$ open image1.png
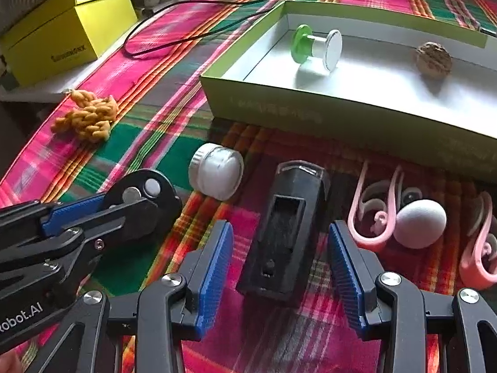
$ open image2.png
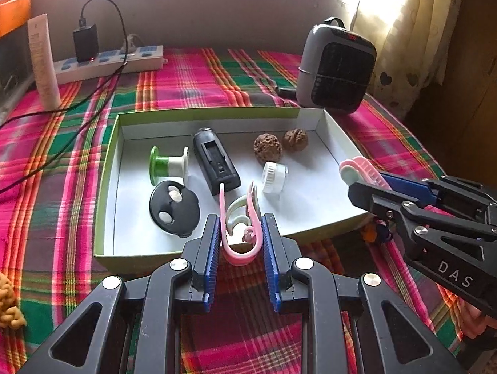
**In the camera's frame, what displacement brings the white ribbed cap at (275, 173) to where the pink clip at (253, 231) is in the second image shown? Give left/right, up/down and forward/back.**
left: 2.2 cm, down: 2.8 cm, back: 7.1 cm

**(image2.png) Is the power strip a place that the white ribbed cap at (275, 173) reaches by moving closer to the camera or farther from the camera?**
farther

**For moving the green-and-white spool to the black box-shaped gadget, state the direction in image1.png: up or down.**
down

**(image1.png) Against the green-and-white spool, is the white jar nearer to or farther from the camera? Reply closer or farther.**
closer

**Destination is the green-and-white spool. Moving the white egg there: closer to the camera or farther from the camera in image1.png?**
farther

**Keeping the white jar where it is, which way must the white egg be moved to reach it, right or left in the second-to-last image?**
left

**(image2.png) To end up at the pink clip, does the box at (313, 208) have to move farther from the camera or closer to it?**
closer

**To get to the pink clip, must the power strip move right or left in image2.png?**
right

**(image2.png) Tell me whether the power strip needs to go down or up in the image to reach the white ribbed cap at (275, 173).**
down

